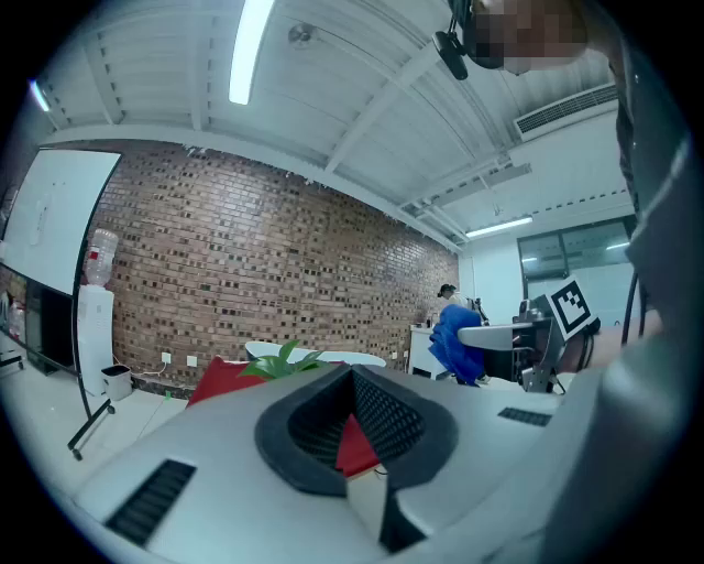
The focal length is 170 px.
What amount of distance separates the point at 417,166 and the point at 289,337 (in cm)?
292.0

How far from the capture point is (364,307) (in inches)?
86.86

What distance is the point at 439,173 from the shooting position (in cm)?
224.8

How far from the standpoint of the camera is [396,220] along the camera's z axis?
2.831m

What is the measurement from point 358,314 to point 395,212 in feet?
6.336

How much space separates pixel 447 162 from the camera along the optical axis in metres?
2.015

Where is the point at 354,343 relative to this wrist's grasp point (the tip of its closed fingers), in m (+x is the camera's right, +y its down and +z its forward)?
(0.031, 0.773, 1.944)

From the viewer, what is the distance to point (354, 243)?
2.256m

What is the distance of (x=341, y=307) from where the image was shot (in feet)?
6.611

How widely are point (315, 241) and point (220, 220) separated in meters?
1.057

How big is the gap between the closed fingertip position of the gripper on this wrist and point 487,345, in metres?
0.177

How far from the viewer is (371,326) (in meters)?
2.230

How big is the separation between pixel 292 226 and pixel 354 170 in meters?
1.460

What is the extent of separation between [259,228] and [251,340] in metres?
1.147

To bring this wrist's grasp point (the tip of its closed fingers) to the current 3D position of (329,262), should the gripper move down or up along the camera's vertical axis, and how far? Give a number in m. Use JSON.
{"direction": "up", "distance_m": 0.244}

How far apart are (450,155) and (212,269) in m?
3.269

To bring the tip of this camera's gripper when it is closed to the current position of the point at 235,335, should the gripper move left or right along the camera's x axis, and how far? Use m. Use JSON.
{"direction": "left", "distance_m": 1.101}

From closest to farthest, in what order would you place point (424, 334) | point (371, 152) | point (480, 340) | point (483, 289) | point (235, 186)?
point (480, 340) < point (235, 186) < point (371, 152) < point (424, 334) < point (483, 289)

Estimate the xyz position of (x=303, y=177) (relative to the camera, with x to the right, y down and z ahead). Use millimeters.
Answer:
(-637, -1320, 1961)

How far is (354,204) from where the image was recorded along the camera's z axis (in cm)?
236.1

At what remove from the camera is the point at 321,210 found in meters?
2.043

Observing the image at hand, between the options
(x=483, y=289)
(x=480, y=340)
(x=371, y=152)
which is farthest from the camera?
(x=483, y=289)

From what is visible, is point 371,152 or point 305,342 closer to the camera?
point 305,342

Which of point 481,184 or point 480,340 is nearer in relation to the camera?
point 480,340

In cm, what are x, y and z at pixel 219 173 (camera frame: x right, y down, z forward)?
(-147.8, -117.5, 139.7)

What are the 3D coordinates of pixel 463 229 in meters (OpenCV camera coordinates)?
(2.633, -1.148, 3.433)

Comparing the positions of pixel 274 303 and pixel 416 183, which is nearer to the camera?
pixel 274 303
